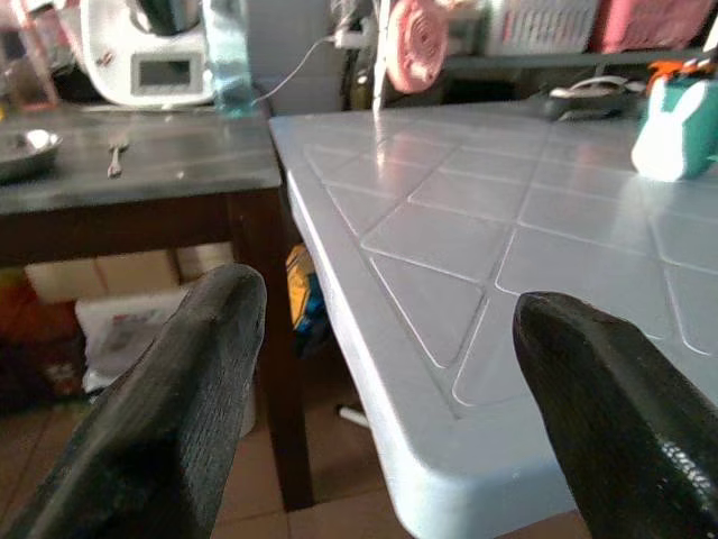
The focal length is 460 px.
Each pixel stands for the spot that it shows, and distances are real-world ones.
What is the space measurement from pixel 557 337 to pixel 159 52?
955mm

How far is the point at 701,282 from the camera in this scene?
0.301 m

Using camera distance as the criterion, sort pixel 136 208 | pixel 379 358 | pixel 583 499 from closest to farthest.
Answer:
pixel 583 499, pixel 379 358, pixel 136 208

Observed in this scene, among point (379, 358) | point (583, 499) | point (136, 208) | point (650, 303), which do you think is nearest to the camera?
point (583, 499)

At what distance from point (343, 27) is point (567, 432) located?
1.024m

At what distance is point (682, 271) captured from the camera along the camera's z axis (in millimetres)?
315

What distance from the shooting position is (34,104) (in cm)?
90.8

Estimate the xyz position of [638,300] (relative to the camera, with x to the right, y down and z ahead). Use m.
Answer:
(0.175, 0.021, 0.283)

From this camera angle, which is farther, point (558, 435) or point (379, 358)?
point (379, 358)

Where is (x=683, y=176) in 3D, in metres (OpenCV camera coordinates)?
(0.342, -0.096, 0.476)

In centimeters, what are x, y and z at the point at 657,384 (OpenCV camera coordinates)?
(4.3, 1.7, 6.4)

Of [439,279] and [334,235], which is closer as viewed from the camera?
[439,279]

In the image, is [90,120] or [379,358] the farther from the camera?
[90,120]

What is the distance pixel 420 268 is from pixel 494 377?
115 millimetres

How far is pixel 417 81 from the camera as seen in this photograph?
0.794m

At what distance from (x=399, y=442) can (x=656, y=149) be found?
0.460m

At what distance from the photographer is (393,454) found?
198 mm

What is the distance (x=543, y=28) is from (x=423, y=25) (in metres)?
0.266

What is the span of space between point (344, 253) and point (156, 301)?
0.866 meters

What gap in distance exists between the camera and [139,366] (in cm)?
6.6

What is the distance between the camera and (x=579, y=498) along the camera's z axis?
7.6 cm

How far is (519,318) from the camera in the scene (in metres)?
0.102

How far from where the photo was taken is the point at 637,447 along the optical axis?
62mm
